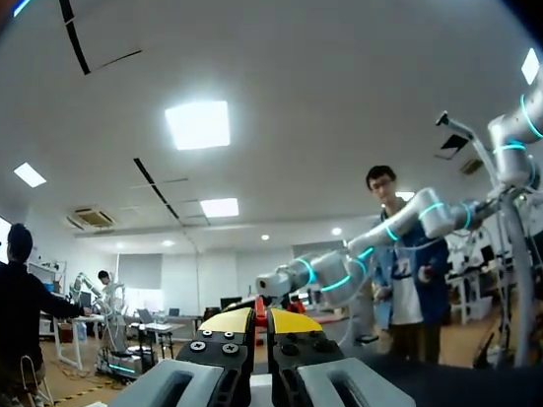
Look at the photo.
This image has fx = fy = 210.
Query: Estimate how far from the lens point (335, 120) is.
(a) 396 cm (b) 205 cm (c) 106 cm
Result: (b)
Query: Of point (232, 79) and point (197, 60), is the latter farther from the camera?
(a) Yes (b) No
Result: (b)
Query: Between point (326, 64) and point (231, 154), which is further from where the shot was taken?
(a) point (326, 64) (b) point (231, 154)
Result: (b)
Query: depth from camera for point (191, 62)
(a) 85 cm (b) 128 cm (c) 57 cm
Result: (b)
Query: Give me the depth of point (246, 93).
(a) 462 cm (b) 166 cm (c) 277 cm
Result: (b)
